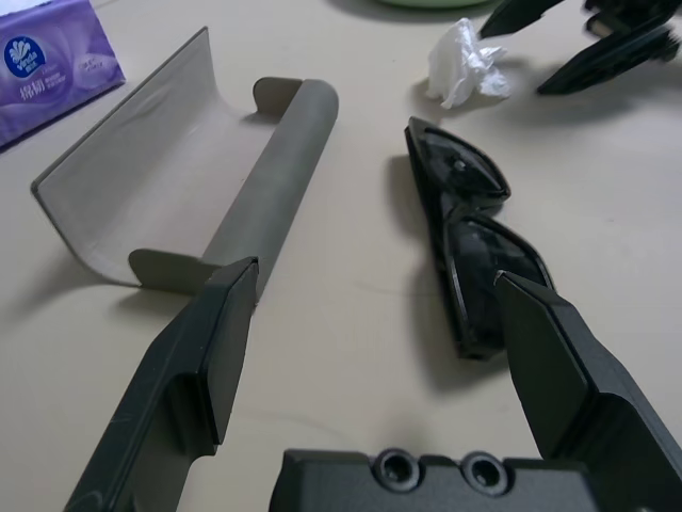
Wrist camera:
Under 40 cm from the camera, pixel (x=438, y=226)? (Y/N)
Y
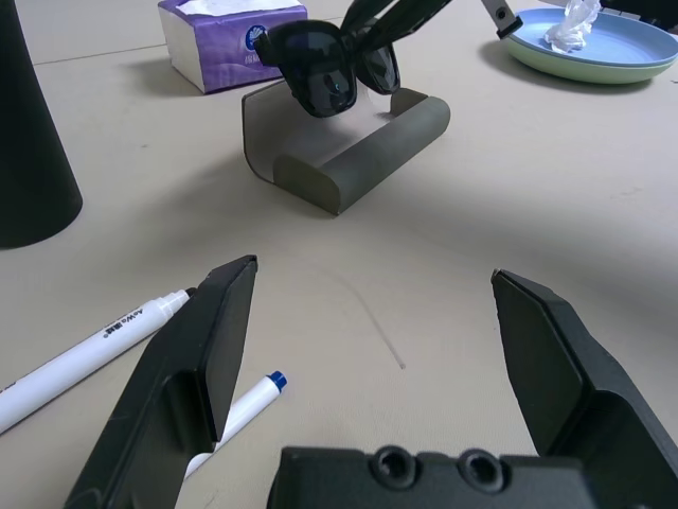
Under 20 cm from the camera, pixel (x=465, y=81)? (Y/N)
N
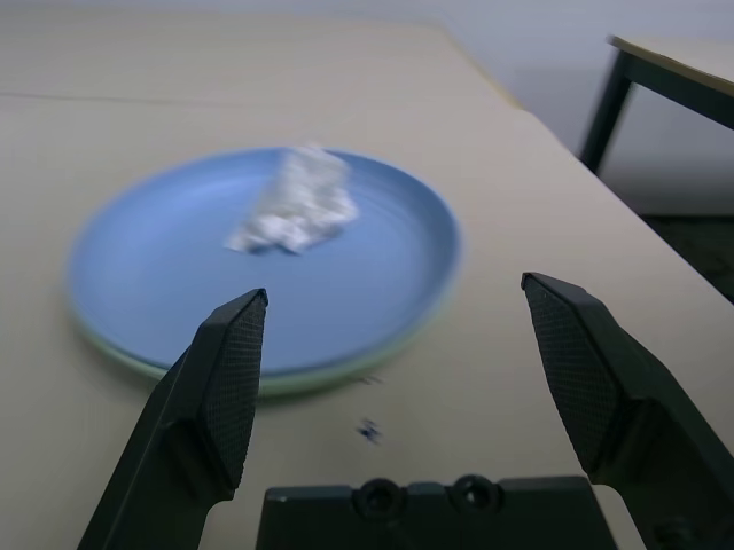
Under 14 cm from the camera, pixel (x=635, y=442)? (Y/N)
Y
